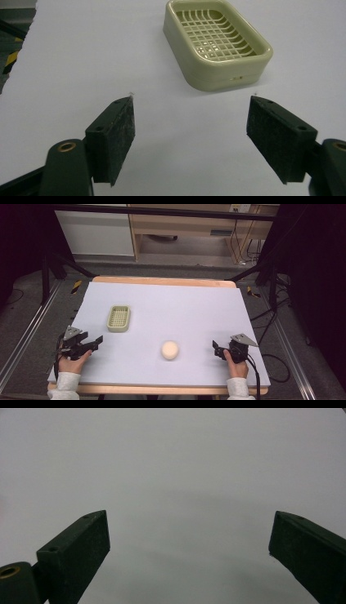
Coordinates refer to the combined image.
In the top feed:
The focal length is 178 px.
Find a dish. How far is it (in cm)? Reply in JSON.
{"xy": [216, 45], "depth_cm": 19.2}
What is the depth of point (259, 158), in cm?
13.7
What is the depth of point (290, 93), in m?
0.183
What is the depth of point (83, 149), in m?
0.063
